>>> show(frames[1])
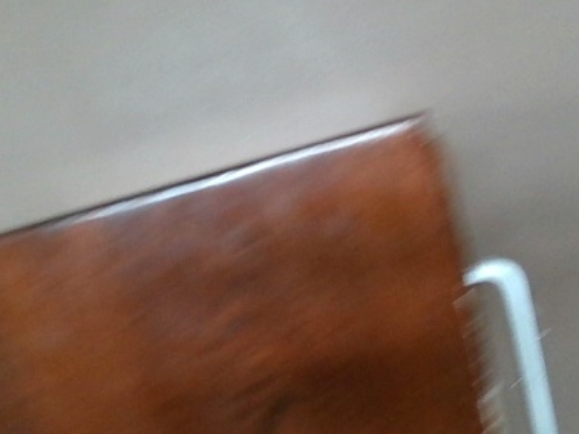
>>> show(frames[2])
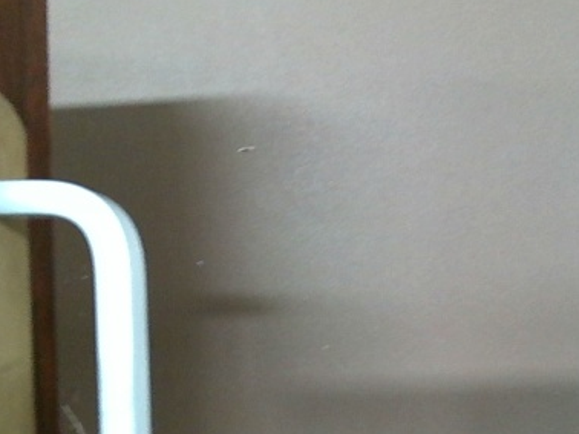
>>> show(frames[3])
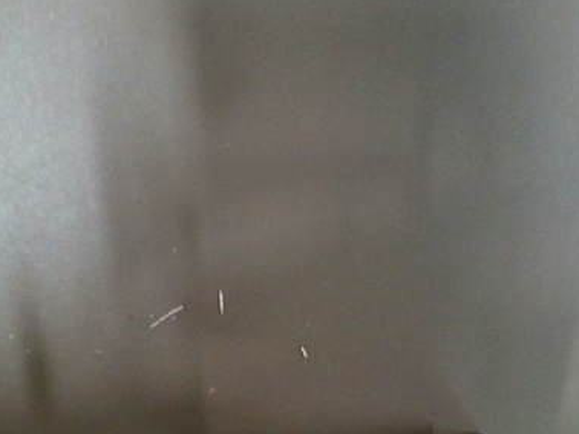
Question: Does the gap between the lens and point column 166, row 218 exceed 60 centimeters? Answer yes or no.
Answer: No.

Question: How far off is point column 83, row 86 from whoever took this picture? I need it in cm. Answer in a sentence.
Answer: The depth of point column 83, row 86 is 22.9 centimeters.

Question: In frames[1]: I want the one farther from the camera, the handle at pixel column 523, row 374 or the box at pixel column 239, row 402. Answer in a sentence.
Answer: Depth comparison of the handle at pixel column 523, row 374 and the box at pixel column 239, row 402: the farther is the handle.

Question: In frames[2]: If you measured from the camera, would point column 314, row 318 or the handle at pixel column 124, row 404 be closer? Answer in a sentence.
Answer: Checking point column 314, row 318 against the handle at pixel column 124, row 404, the one with less depth is the handle at pixel column 124, row 404.

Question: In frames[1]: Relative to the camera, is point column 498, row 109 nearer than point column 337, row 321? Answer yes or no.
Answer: No.

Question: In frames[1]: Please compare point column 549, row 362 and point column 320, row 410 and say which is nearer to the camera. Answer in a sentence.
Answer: The nearer to the camera, of point column 549, row 362 and point column 320, row 410, is point column 320, row 410.

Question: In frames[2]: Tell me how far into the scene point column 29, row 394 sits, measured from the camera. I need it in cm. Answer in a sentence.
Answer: Point column 29, row 394 is at a depth of 14.8 centimeters.

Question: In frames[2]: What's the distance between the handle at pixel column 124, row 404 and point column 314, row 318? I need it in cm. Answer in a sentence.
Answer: The Euclidean distance from the handle at pixel column 124, row 404 to point column 314, row 318 measures 14.5 centimeters.

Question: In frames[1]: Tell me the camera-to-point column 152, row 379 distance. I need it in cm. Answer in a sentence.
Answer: From the lens, point column 152, row 379 is about 29.0 centimeters away.

